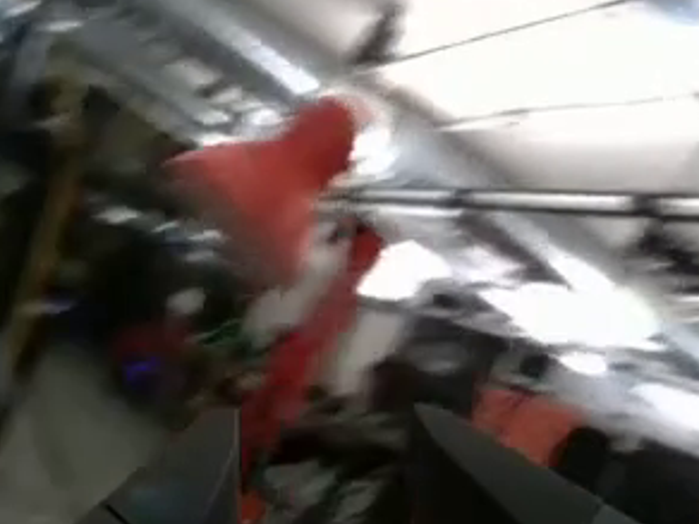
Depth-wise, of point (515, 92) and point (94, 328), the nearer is point (515, 92).
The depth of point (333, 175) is 1.8 feet.
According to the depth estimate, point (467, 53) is 13.4 feet from the camera.
